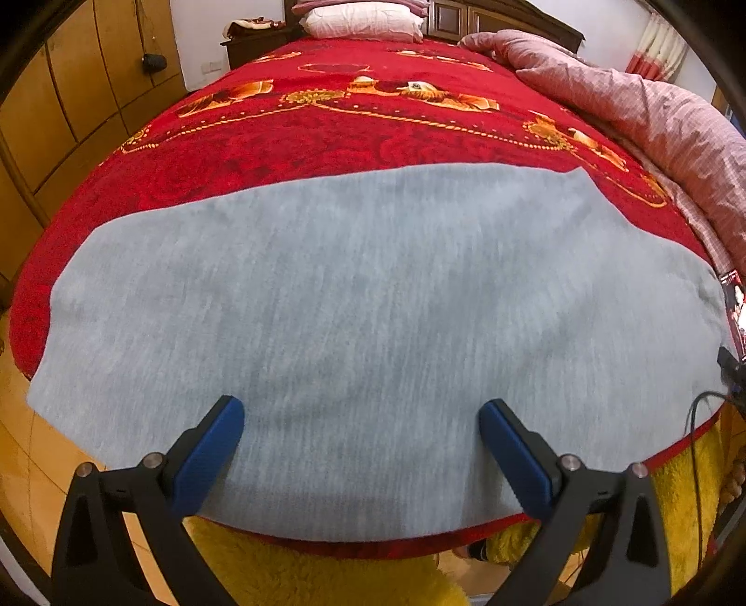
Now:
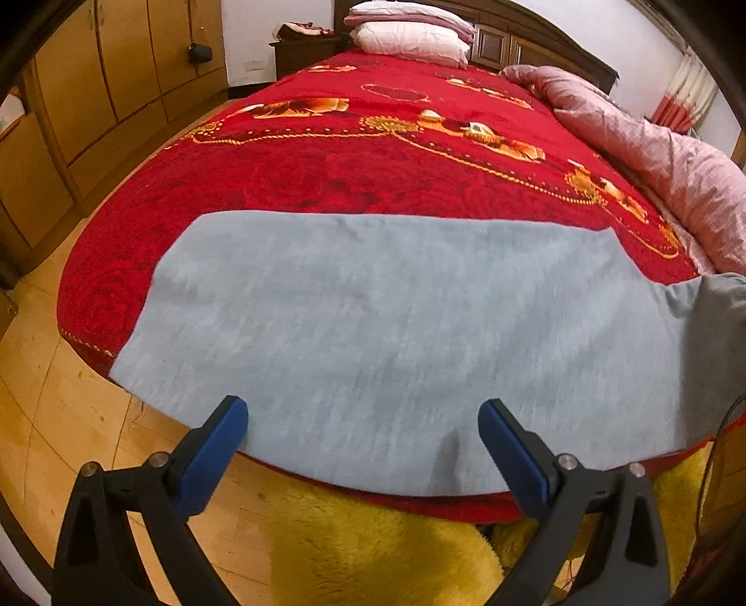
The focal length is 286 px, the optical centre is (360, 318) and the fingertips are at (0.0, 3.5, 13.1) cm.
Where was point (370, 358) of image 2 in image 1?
[233, 372]
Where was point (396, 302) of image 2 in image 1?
[260, 293]
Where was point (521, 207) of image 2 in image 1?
[460, 153]
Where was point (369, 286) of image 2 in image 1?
[231, 278]
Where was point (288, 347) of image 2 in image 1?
[150, 363]
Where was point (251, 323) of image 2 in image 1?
[123, 336]
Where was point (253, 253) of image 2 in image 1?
[129, 258]
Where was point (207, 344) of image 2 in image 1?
[89, 364]
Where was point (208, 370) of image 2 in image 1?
[90, 391]
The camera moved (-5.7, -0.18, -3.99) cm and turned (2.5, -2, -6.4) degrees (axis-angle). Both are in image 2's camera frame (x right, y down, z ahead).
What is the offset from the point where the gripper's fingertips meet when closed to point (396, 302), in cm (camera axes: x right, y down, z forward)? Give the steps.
Same point in image 1: (260, 293)
Lens distortion: small
Without the rotation = (260, 293) rotated by (-2.5, 2, 6.4) degrees = (274, 295)
Parallax in x = 274 − 396 = -122 px
Pixels from centre = 274 − 360 = -86 px
Depth = (focal length × move right − pixels from centre × move ahead) ÷ parallax = (286 × (-5.7) − (-86) × (-3.99)) ÷ (-122) = (-1630.2 − 343.14) ÷ (-122) = -1973.34 ÷ (-122) = 16.2 cm
Right of the camera = (x − centre x) × depth ÷ focal length = (396 − 360) × 16.2 ÷ 286 = 2.0 cm
Down from the camera = (y − centre y) × depth ÷ focal length = (302 − 318) × 16.2 ÷ 286 = -0.9 cm
Offset = (right, down, depth) − fingertips = (2.0, -0.9, 16.2) − (0.0, 3.5, 13.1) = (2.0, -4.4, 3.1) cm
Would the fingertips close on that exact spot? no
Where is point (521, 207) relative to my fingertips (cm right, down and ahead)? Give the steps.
Same point in image 1: (460, 153)
Lens distortion: too large to triangulate
Depth by eye ≈ 22.4 cm
Right of the camera ≈ 15.3 cm
Down from the camera ≈ -10.5 cm
Offset = (right, down, depth) − fingertips = (15.3, -10.5, 22.4) − (0.0, 3.5, 13.1) = (15.3, -14.0, 9.3) cm
Would the fingertips close on that exact spot? no
